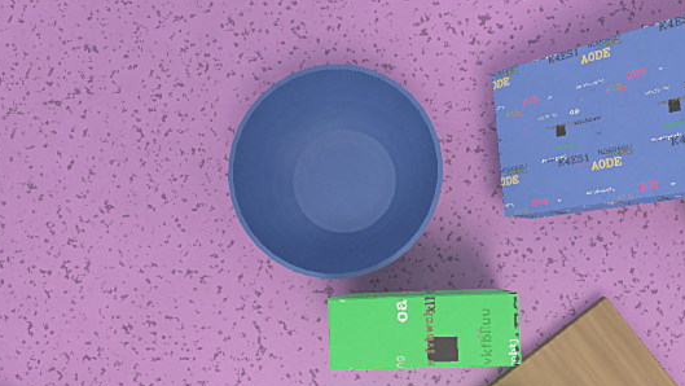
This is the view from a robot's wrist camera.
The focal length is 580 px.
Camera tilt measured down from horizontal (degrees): 78 deg
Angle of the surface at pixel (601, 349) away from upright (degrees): 90 deg
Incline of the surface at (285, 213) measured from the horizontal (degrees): 44 deg
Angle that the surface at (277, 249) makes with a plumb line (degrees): 22 deg
